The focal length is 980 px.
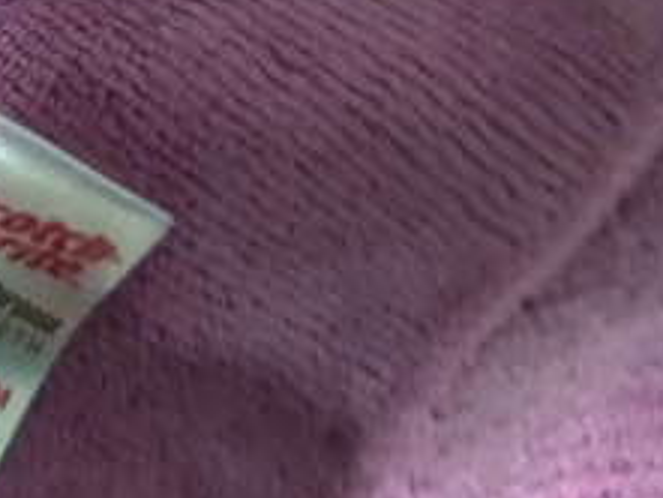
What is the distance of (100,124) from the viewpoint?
0.10 metres

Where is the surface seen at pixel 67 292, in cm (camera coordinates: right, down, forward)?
(-2.7, 0.4, 9.6)

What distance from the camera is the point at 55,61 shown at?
0.329 ft

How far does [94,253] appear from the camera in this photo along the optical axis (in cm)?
9.6

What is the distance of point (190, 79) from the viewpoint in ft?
0.34

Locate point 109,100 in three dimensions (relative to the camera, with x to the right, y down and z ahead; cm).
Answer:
(-2.4, -1.6, 10.0)

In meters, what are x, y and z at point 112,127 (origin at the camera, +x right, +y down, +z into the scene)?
(-0.023, -0.013, 0.100)

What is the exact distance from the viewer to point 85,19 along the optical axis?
0.10 metres

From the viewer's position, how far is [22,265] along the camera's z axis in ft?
0.31

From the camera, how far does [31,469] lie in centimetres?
9.4

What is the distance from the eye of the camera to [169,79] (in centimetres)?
10.2

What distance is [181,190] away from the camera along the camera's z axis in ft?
0.33
